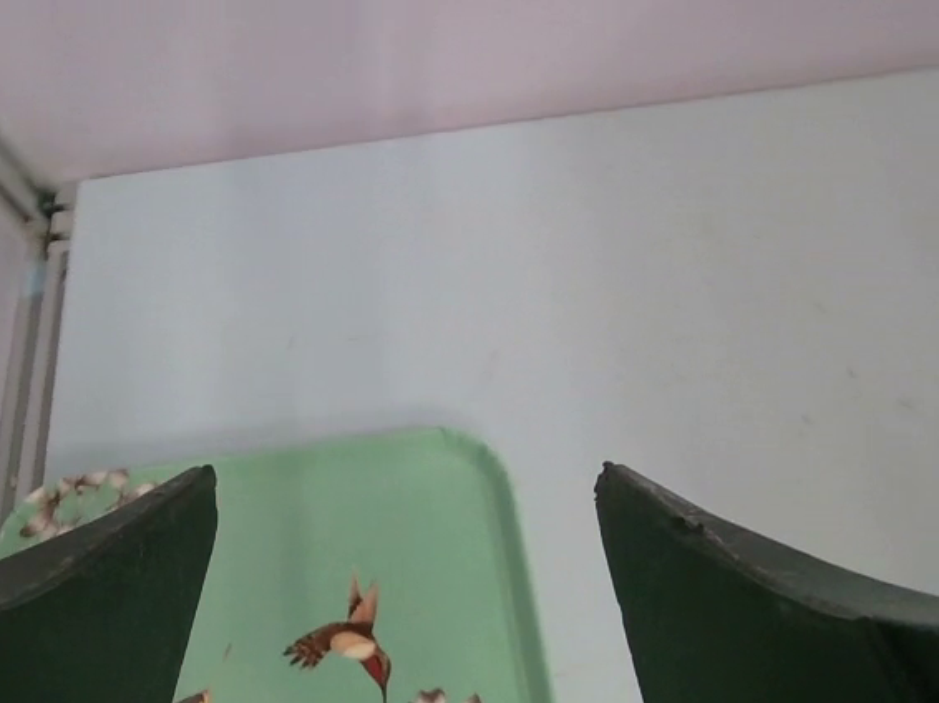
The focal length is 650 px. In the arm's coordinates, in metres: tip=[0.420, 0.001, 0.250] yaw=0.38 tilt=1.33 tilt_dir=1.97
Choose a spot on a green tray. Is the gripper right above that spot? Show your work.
Green tray: at (410, 509)
Going straight down, the gripper lands at: (441, 614)
Offset right in the image ≈ -0.017 m
Offset up in the image ≈ 0.060 m
Image right, in the arm's axes = (cos(yaw), sin(yaw)) = (cos(0.38), sin(0.38)) = (0.929, 0.371)
Image up, in the arm's axes = (-sin(yaw), cos(yaw)) = (-0.371, 0.929)
Move = offset right × image right + offset up × image up = -0.017 × (0.929, 0.371) + 0.060 × (-0.371, 0.929) = (-0.038, 0.049) m
Goal = tip + move = (0.420, 0.001) + (-0.038, 0.049) = (0.382, 0.050) m
Length of the move = √((-0.038)² + 0.049²) = 0.062 m
Lined up (within 0.02 m)? 0.062 ≥ 0.02, so no
